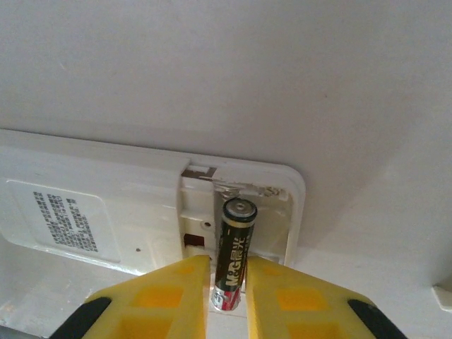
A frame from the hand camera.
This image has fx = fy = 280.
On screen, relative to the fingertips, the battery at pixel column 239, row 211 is higher.
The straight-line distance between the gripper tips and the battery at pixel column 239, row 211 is 3 centimeters.
